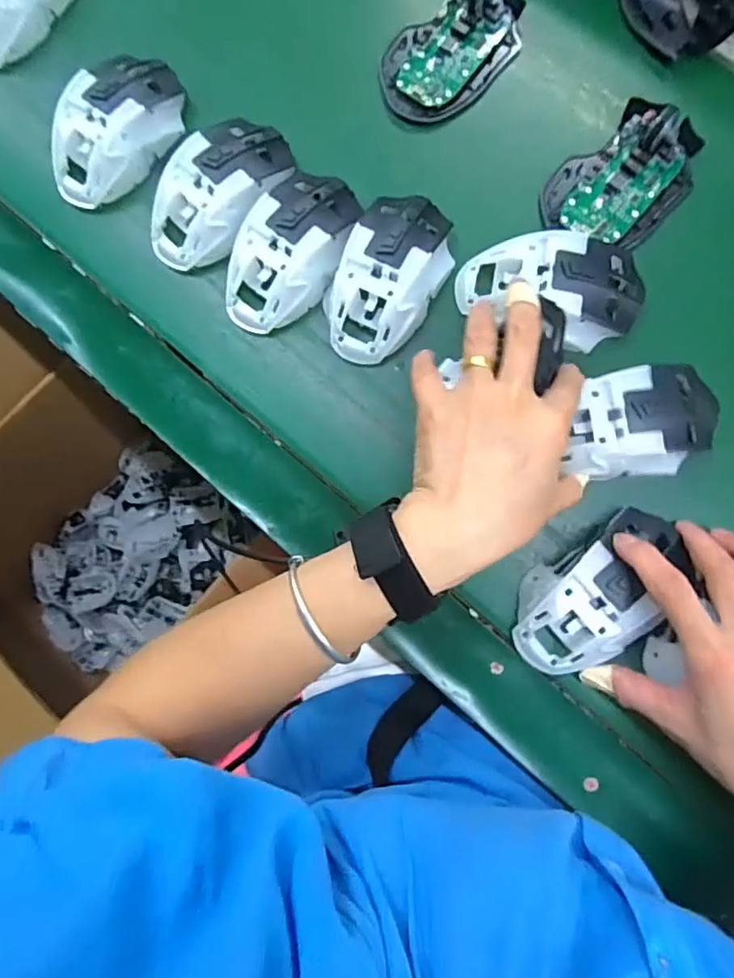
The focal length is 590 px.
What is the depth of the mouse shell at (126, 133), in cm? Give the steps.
Edges: (117, 56), (117, 200)
True span ≈ 10.2 cm
Span in pixels = 200 − 56 = 144 px
Depth = focal length × true span ÷ span in pixels = 590 × 10.2 ÷ 144 = 41.8 cm
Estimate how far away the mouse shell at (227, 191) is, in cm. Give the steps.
Edges: (271, 127), (164, 265)
True span ≈ 12.0 cm
Span in pixels = √((271 − 164)² + (265 − 127)²) = 175 px
Depth = focal length × true span ÷ span in pixels = 590 × 12.0 ÷ 175 = 40.5 cm
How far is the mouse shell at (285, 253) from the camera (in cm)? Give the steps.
Edges: (321, 176), (251, 334)
True span ≈ 11.6 cm
Span in pixels = √((321 − 251)² + (334 − 176)²) = 173 px
Depth = focal length × true span ÷ span in pixels = 590 × 11.6 ÷ 173 = 39.6 cm
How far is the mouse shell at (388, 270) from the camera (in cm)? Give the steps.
Edges: (429, 199), (348, 362)
True span ≈ 12.0 cm
Span in pixels = √((429 − 348)² + (362 − 199)²) = 182 px
Depth = focal length × true span ÷ span in pixels = 590 × 12.0 ÷ 182 = 38.9 cm
